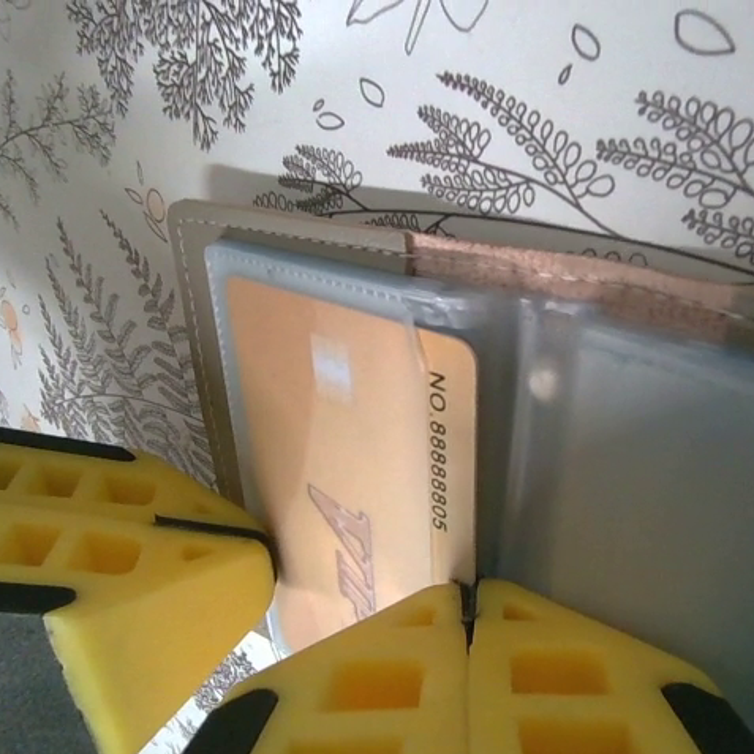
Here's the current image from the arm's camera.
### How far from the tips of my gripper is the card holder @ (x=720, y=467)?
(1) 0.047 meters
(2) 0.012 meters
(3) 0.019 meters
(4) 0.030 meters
(1)

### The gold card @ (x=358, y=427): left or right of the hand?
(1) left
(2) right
(1)

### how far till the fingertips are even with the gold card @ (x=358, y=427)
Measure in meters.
0.013 meters.

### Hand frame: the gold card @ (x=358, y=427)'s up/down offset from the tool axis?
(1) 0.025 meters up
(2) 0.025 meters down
(1)

